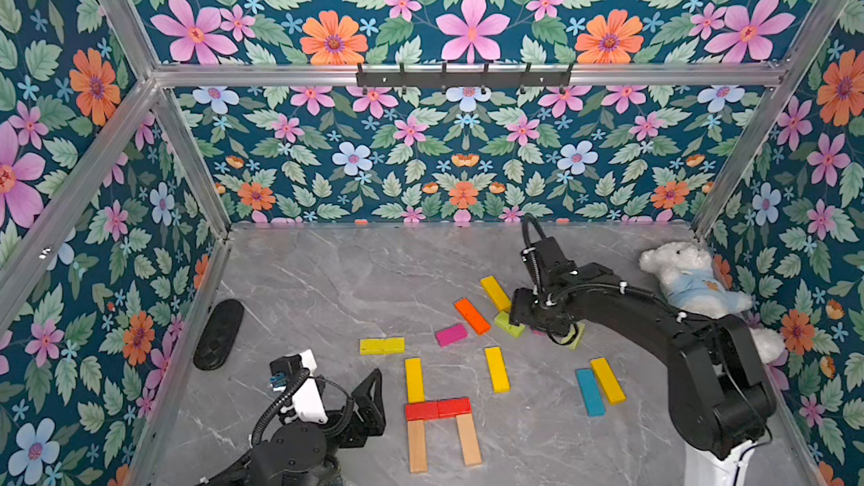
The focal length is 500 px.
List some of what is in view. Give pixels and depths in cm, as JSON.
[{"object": "long orange block", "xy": [463, 305], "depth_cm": 107.4}, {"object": "black oval case", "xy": [221, 330], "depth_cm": 100.6}, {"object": "black hook rail", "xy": [486, 78], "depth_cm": 93.8}, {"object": "yellow flat block", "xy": [396, 345], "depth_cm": 101.0}, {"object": "horizontal aluminium frame bar", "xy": [160, 75], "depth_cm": 95.1}, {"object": "teal blue block", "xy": [594, 403], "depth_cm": 94.0}]
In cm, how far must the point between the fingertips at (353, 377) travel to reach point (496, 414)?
33.1
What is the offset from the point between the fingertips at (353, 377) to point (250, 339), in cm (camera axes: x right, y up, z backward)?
-26.3, 1.1, -31.5
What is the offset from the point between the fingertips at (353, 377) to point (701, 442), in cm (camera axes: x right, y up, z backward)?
40.3, -3.3, 17.5
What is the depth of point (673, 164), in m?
1.14
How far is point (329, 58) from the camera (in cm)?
93.8
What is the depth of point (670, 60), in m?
0.94
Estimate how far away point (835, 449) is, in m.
0.87
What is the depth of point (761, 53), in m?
0.94
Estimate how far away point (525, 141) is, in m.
1.09
